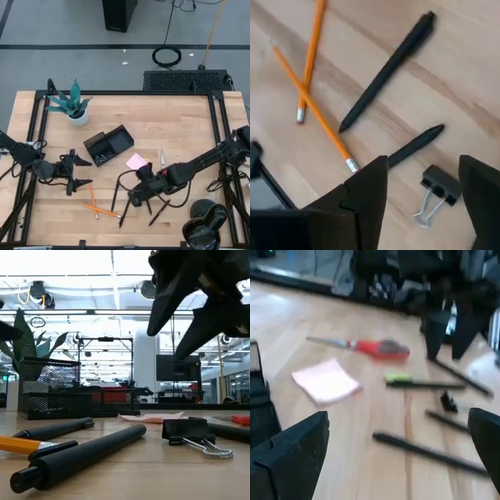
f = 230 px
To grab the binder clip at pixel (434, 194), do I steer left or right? right
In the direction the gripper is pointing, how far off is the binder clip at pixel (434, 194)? 2.5 inches
